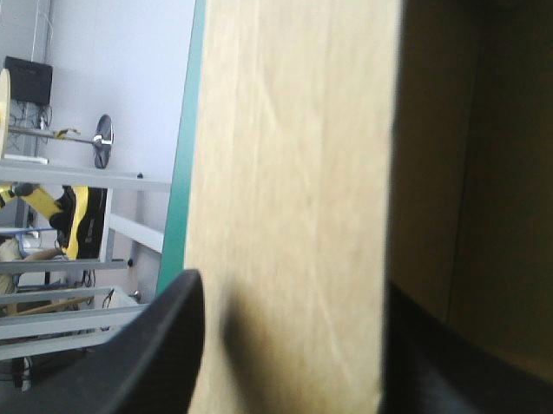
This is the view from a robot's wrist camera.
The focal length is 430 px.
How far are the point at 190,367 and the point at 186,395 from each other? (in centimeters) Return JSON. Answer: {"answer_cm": 0.6}
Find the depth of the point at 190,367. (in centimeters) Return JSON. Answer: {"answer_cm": 10.5}
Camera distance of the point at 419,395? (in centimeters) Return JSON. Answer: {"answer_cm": 7.2}
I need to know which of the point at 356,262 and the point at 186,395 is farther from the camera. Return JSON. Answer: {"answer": "point at 186,395"}
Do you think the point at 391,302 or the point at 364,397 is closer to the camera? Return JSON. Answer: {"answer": "point at 364,397"}
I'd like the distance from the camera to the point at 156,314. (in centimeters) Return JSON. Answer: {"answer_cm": 9.2}
